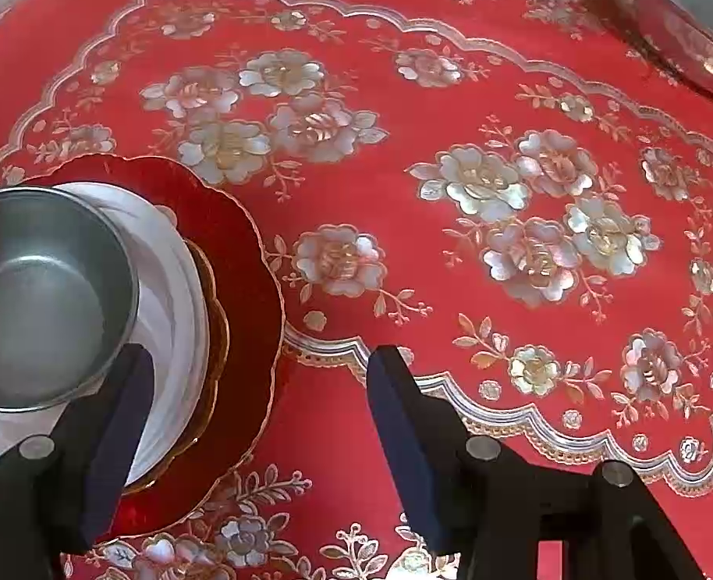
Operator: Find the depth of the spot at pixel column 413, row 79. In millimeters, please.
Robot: Around 316 mm.
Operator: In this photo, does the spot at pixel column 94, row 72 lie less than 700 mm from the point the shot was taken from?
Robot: yes
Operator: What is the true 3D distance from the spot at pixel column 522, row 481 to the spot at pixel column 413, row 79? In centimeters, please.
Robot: My estimate is 30 cm.
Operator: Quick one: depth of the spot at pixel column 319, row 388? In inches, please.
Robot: The spot at pixel column 319, row 388 sits about 9 in away.
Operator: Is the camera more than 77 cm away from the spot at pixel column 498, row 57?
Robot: no
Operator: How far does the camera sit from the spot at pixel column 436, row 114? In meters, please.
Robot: 0.30 m from the camera.
